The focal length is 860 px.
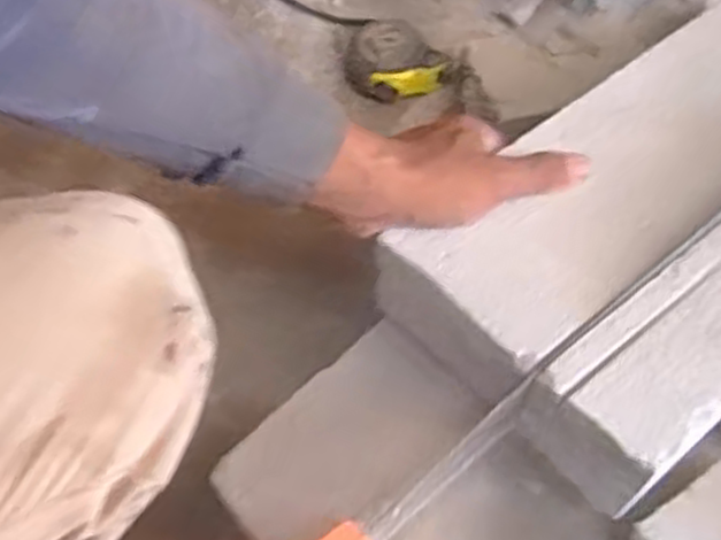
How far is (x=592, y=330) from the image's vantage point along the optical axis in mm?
471

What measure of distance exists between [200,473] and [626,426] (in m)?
0.314

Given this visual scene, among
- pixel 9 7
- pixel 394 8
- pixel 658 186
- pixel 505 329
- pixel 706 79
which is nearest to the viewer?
pixel 9 7

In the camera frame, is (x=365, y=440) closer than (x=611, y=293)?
No

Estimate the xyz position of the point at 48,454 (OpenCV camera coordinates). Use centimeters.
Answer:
(-11.5, 6.8, 32.8)

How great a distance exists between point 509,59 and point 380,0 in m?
0.178

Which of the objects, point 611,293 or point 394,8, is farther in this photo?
point 394,8

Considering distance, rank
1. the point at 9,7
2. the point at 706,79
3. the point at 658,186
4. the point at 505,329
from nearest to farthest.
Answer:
1. the point at 9,7
2. the point at 505,329
3. the point at 658,186
4. the point at 706,79

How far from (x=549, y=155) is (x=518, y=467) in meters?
0.232

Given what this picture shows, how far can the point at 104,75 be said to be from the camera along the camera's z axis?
36.5 cm

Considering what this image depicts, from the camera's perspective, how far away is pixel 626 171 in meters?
0.530

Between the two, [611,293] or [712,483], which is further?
[712,483]

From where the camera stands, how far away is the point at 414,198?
1.568 ft

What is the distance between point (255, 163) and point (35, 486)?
0.177 metres

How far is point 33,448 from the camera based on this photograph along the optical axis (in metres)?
0.324

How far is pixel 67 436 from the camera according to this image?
331mm

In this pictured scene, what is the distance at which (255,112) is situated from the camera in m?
0.409

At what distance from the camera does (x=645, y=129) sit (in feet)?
1.809

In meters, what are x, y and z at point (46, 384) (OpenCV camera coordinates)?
(-0.115, 0.042, 0.324)

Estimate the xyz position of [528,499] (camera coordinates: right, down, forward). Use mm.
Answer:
(118, 161, 608)

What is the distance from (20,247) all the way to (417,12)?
0.592m

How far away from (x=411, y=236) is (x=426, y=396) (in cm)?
12.2

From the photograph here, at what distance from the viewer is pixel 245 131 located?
41.1 centimetres
